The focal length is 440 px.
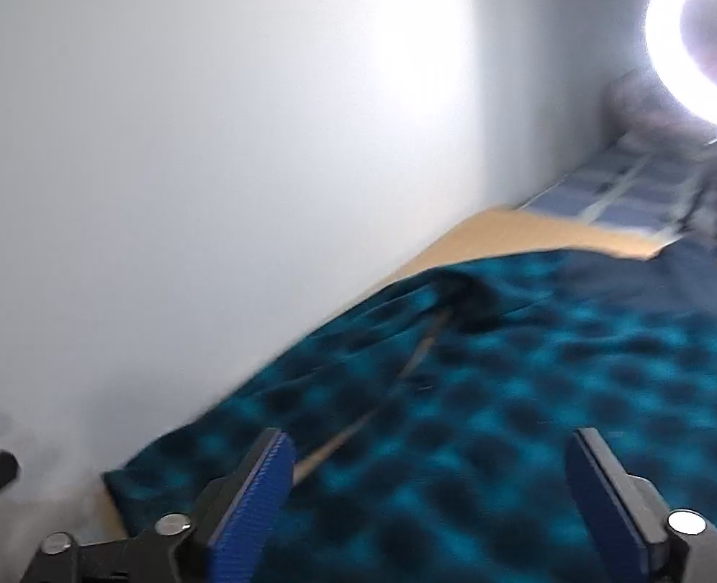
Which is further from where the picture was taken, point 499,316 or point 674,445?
point 499,316

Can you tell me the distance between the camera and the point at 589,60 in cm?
92.0

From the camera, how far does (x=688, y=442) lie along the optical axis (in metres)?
0.273

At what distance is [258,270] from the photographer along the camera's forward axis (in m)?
0.509

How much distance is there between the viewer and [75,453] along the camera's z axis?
39.2 cm

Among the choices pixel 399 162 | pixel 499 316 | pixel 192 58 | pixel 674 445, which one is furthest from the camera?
pixel 399 162

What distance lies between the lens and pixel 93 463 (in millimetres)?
407

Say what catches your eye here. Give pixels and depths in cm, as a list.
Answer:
- shirt [499,486]: 29.6 cm

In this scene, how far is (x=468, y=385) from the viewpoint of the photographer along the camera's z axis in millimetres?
396

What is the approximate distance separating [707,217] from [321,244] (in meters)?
0.696

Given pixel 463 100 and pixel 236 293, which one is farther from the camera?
pixel 463 100

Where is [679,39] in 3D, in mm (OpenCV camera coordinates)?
(446, -384, 436)

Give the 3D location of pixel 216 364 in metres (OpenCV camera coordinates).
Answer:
(-0.170, 0.083, 0.497)

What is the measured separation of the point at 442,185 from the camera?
2.237 ft

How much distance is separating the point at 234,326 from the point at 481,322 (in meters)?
0.283

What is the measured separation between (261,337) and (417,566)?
343 millimetres

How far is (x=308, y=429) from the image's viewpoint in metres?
0.396

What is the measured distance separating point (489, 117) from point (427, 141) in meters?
0.167
